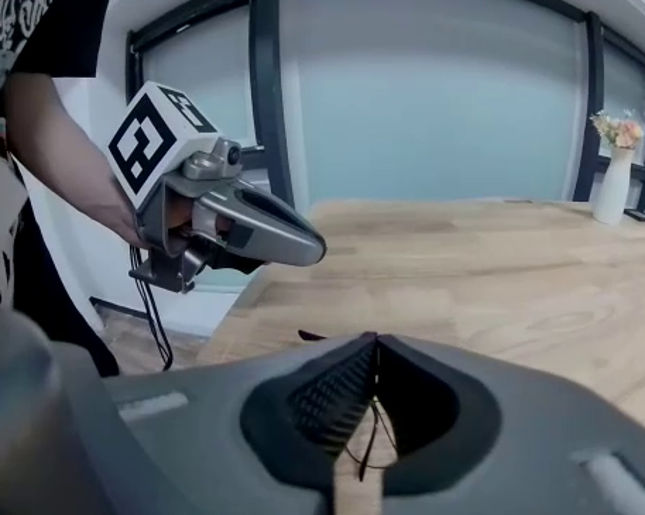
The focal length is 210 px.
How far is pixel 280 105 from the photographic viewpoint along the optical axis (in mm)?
820

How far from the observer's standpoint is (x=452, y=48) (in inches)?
21.81

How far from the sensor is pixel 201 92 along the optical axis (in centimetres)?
88.1

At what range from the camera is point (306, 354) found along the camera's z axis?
9.0 centimetres

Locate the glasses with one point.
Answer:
[367,446]

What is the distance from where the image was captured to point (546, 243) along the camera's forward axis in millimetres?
289

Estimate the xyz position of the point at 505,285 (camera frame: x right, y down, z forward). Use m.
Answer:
(0.255, 0.048, 0.233)

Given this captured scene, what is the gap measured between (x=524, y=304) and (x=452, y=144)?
89.1cm

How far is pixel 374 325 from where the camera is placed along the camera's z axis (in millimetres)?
237

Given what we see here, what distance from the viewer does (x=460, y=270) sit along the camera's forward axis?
0.286 m

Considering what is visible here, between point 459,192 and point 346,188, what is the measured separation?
57.4 centimetres

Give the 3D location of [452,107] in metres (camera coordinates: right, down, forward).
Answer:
(0.551, -0.668, 0.693)

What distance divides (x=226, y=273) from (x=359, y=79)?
1.363 metres

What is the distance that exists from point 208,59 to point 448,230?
51.80 inches

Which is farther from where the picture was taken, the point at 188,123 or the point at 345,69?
the point at 345,69

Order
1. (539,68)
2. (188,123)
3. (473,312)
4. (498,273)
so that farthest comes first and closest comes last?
(539,68)
(498,273)
(473,312)
(188,123)

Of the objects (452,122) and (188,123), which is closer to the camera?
(188,123)

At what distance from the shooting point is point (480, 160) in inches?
30.54
